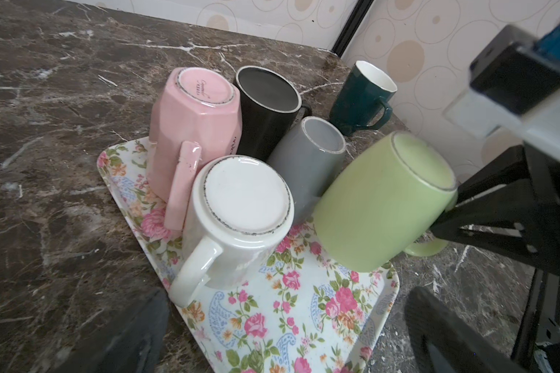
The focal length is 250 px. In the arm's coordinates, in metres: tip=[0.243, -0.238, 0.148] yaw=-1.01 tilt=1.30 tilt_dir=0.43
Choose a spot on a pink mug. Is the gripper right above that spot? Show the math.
Pink mug: at (197, 115)
Spot straight below the gripper: (206, 365)
Error right in the picture ~ -0.057 m
Error up in the picture ~ 0.125 m
Picture right, in the arm's axes = (cos(yaw), sin(yaw)) = (cos(-1.01), sin(-1.01)) = (0.532, -0.847)
Picture up, in the arm's axes = (-sin(yaw), cos(yaw)) = (0.847, 0.532)
Move = error right * picture right + error up * picture up = -0.057 * (0.532, -0.847) + 0.125 * (0.847, 0.532) = (0.076, 0.115) m
Target = tip + move = (0.243, -0.238) + (0.076, 0.115) = (0.319, -0.123) m
Length of the move = sqrt(0.076**2 + 0.115**2) = 0.138 m
Lined up (within 0.02 m)? 0.138 >= 0.02, so no
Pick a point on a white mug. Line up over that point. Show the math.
White mug: at (240, 212)
Spot straight below the gripper: (206, 365)
Error right in the picture ~ -0.009 m (as if seen from straight overhead; perspective puts the point's pixel right of the landing spot)
Error up in the picture ~ 0.073 m
Picture right, in the arm's axes = (cos(yaw), sin(yaw)) = (cos(-1.01), sin(-1.01)) = (0.532, -0.847)
Picture up, in the arm's axes = (-sin(yaw), cos(yaw)) = (0.847, 0.532)
Move = error right * picture right + error up * picture up = -0.009 * (0.532, -0.847) + 0.073 * (0.847, 0.532) = (0.057, 0.046) m
Target = tip + move = (0.243, -0.238) + (0.057, 0.046) = (0.300, -0.192) m
Length of the move = sqrt(0.057**2 + 0.046**2) = 0.073 m
Lined up before moving (within 0.02 m)? 0.073 >= 0.02, so no
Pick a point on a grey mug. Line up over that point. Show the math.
Grey mug: at (306, 157)
Spot straight below the gripper: (206, 365)
Error right in the picture ~ 0.045 m
Error up in the picture ~ 0.139 m
Picture right, in the arm's axes = (cos(yaw), sin(yaw)) = (cos(-1.01), sin(-1.01)) = (0.532, -0.847)
Picture up, in the arm's axes = (-sin(yaw), cos(yaw)) = (0.847, 0.532)
Move = error right * picture right + error up * picture up = 0.045 * (0.532, -0.847) + 0.139 * (0.847, 0.532) = (0.142, 0.036) m
Target = tip + move = (0.243, -0.238) + (0.142, 0.036) = (0.385, -0.202) m
Length of the move = sqrt(0.142**2 + 0.036**2) = 0.146 m
Lined up before moving (within 0.02 m)? 0.146 >= 0.02, so no
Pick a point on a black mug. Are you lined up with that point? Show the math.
Black mug: at (269, 98)
Spot straight below the gripper: (206, 365)
Error right in the picture ~ 0.003 m
Error up in the picture ~ 0.202 m
Picture right, in the arm's axes = (cos(yaw), sin(yaw)) = (cos(-1.01), sin(-1.01)) = (0.532, -0.847)
Picture up, in the arm's axes = (-sin(yaw), cos(yaw)) = (0.847, 0.532)
Move = error right * picture right + error up * picture up = 0.003 * (0.532, -0.847) + 0.202 * (0.847, 0.532) = (0.173, 0.105) m
Target = tip + move = (0.243, -0.238) + (0.173, 0.105) = (0.416, -0.133) m
Length of the move = sqrt(0.173**2 + 0.105**2) = 0.202 m
Lined up (within 0.02 m)? 0.202 >= 0.02, so no
